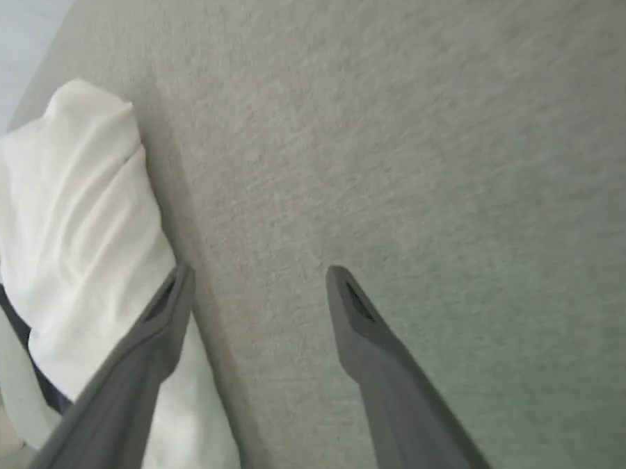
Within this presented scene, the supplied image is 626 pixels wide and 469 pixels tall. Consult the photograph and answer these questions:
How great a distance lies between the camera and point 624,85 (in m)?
0.086

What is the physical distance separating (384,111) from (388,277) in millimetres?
54

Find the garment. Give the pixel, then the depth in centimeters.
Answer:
(76, 218), 15.0 centimeters

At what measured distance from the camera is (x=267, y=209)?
0.466 ft

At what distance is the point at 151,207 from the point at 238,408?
0.108m

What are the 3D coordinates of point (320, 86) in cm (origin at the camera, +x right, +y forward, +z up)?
(0.2, 12.7, 5.5)

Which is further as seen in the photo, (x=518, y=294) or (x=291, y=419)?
(x=291, y=419)

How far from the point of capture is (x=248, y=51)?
14.8cm

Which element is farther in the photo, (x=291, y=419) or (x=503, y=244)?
(x=291, y=419)

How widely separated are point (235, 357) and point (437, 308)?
0.299ft

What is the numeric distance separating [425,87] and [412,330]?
75 mm

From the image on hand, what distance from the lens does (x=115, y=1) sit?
0.749 feet

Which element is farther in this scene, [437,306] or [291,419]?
[291,419]

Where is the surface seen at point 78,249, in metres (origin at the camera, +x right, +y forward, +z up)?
(-0.112, 0.149, -0.008)

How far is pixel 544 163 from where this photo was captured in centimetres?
9.5

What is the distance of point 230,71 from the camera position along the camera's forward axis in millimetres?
154

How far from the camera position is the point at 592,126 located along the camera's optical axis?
0.090 meters

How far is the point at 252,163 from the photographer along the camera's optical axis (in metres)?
0.146
